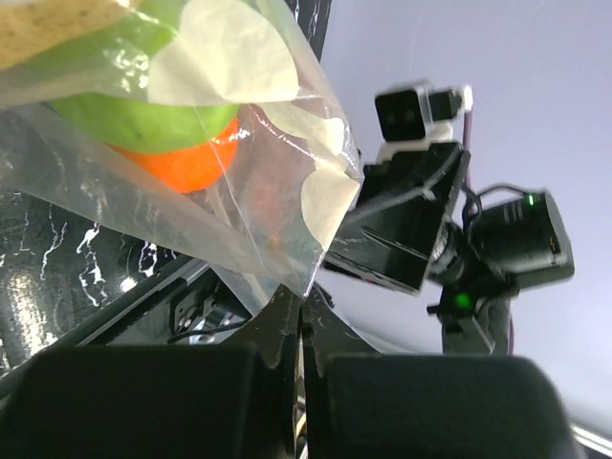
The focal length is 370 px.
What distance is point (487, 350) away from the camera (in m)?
0.310

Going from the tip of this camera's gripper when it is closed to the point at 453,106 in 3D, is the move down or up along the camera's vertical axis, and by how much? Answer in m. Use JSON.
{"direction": "up", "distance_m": 0.112}

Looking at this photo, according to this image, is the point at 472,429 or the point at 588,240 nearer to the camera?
the point at 472,429

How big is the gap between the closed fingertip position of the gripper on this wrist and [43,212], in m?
0.196

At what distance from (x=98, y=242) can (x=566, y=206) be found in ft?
2.135

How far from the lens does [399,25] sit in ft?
1.880

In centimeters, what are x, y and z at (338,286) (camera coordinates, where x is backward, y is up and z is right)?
(-82.5, -11.8, 7.0)

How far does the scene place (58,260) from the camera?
265mm

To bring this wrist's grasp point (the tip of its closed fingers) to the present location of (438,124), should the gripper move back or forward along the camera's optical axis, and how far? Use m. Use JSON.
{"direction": "forward", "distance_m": 0.133}

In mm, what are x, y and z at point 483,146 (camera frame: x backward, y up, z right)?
(-599, 139, 285)

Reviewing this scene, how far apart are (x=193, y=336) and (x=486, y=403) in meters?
0.512

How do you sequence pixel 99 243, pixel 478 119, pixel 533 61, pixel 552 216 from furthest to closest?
pixel 478 119
pixel 533 61
pixel 99 243
pixel 552 216

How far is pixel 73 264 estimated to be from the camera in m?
0.278

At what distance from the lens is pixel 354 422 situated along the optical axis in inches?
1.49

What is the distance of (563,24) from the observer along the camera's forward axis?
0.500 meters

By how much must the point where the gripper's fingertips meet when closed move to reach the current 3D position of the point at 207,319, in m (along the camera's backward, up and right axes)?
(-0.376, -0.103, -0.140)

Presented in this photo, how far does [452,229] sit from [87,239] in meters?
0.283

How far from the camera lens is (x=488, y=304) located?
1.027 ft

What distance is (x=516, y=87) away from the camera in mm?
549

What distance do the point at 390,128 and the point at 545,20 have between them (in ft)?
1.273

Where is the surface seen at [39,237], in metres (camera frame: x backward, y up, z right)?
(-0.244, -0.003, -0.177)

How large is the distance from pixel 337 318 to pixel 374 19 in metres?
0.611

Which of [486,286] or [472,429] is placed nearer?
[472,429]

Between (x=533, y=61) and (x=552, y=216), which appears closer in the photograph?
(x=552, y=216)

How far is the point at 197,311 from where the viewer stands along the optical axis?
1.595 ft

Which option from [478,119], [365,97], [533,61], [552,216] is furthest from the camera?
[365,97]

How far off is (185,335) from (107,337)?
0.127 meters
